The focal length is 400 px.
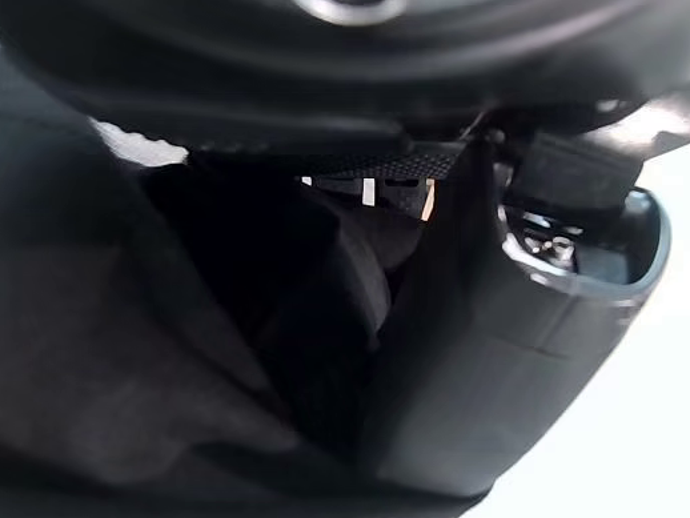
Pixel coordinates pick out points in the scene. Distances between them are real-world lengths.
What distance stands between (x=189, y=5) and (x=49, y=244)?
0.051 meters

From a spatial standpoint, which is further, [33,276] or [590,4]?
[33,276]

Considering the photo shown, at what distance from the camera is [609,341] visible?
0.193ft

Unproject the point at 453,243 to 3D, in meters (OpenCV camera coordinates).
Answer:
(0.020, -0.003, 0.071)

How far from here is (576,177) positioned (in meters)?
0.059

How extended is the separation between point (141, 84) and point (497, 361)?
0.070 metres

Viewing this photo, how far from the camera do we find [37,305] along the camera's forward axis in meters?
0.070

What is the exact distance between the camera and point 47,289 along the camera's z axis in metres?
0.072

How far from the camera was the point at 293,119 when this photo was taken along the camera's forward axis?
5.9 centimetres

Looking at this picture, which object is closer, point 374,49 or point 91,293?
point 374,49

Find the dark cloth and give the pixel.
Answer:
(96, 345)

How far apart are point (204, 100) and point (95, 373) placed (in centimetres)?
4.8

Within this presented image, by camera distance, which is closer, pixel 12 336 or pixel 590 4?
pixel 590 4

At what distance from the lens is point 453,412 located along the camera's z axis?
0.253 feet

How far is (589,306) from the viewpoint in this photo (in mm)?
57

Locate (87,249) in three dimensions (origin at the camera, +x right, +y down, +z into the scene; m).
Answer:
(-0.046, -0.002, 0.078)

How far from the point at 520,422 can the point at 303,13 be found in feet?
0.244

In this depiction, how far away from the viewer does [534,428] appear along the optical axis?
0.073 meters
